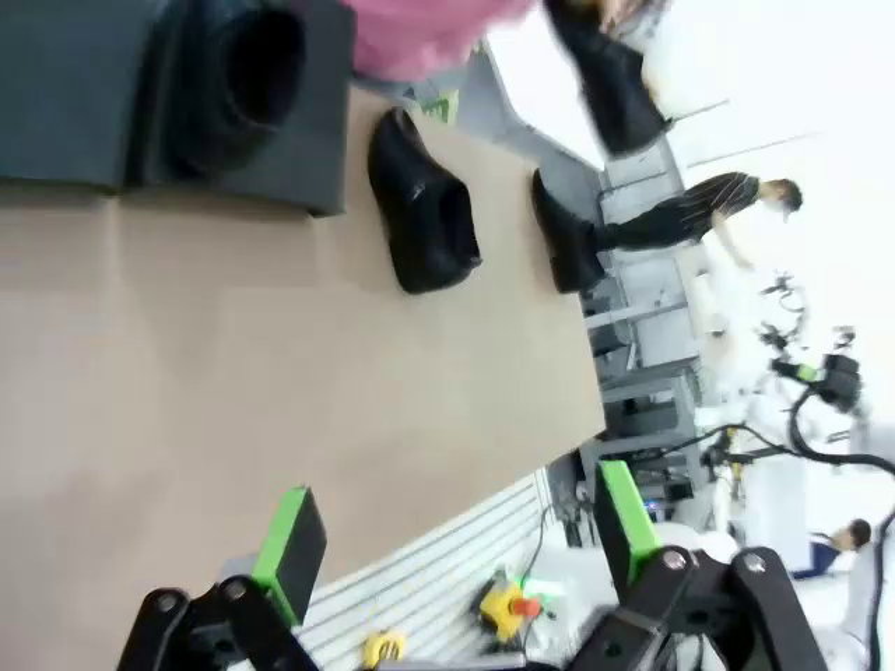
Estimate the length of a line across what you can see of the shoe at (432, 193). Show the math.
Actual size ≈ 11.2 cm
Edge pixels: (380, 208), (465, 185)
Size in the image = √((465 − 380)² + (208 − 185)²) = 88 px
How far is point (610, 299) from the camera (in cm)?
377.6
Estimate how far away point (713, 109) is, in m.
3.651
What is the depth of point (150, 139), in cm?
32.9
